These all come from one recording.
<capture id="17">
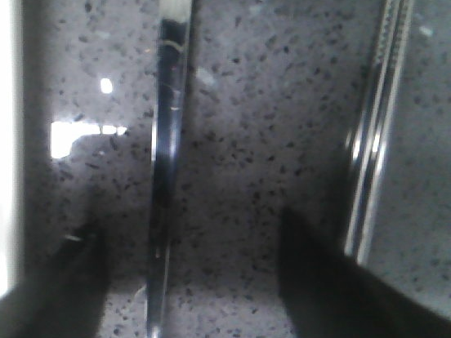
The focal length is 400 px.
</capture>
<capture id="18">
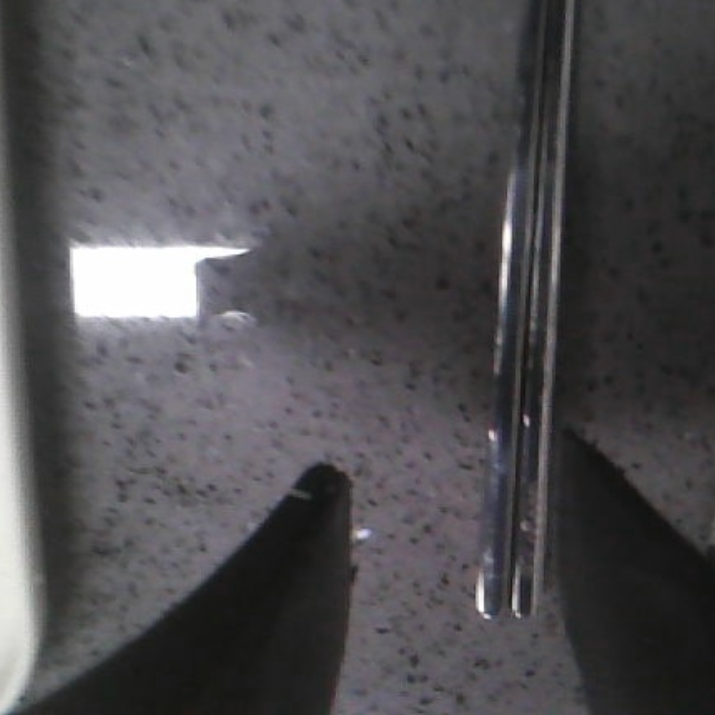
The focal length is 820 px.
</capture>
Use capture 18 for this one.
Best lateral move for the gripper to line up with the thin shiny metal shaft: right.
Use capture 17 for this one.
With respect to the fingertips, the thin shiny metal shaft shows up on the right side of the frame.
